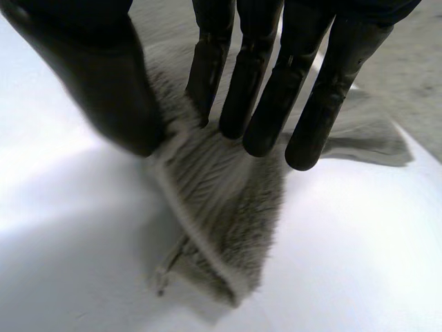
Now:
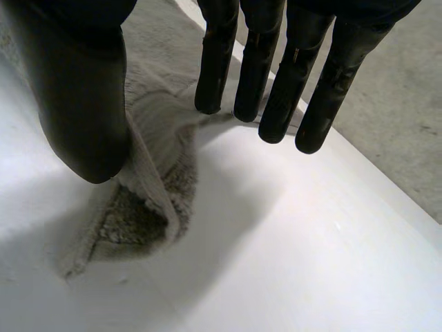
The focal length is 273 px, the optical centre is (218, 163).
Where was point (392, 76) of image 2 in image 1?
out of view
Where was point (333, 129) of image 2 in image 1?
[426, 152]
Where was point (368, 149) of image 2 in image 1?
out of view
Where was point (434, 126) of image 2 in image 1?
out of view
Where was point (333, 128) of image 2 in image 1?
[425, 150]
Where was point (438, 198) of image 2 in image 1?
out of view
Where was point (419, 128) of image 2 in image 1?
out of view
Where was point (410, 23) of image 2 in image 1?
out of view
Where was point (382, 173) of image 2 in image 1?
out of view
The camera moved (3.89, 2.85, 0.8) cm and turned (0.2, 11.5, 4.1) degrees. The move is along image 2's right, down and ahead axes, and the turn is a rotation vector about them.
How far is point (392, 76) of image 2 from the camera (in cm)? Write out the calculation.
In image 1: out of view, so can't triangulate
Depth ≈ 50.2 cm
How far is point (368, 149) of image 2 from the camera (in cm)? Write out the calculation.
In image 1: out of view, so can't triangulate
Depth ≈ 55.1 cm
